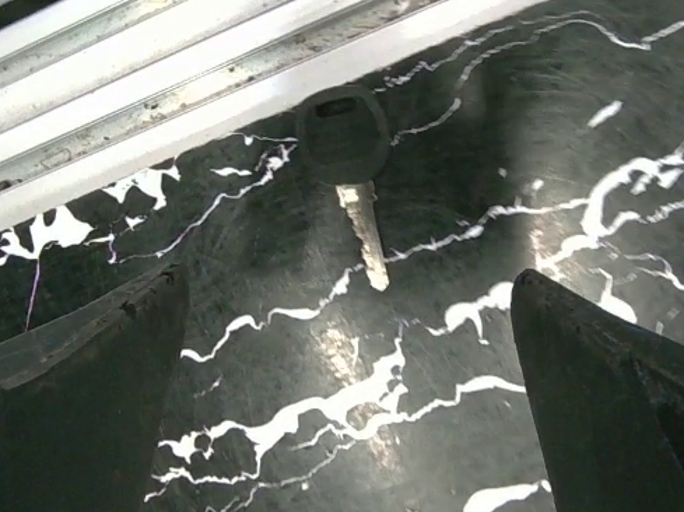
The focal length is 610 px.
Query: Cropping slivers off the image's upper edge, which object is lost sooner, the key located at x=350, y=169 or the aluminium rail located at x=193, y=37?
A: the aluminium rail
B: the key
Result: A
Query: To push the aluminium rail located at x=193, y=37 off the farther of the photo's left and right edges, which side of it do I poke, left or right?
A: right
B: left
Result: B
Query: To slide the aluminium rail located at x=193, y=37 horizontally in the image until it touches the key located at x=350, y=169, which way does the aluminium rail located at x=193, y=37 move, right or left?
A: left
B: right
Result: B
